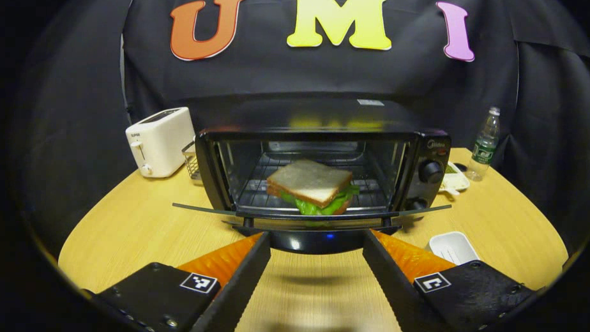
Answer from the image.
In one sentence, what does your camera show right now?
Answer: A sandwich sits inside an open black toaster oven on a light wooden table, with two orange gripper fingers reaching in from the bottom of the view.
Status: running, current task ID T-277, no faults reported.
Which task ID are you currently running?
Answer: T-277
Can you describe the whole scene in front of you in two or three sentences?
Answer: A black toaster oven with its door open stands on a light wooden table, and a sandwich with green lettuce is inside it. A white toaster is to the left of the oven, while a plastic bottle and small white containers are to the right. Behind the table hangs a black cloth with the colorful letters U, M and I on it.
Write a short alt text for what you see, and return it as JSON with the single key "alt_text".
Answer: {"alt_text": "Gripper facing an open black toaster oven with a sandwich inside, on a wooden table with a white toaster and a bottle nearby"}
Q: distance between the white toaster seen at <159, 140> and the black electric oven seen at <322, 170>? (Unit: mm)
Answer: Approx. 393 mm.
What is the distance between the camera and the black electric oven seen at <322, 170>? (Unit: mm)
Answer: Approx. 316 mm.
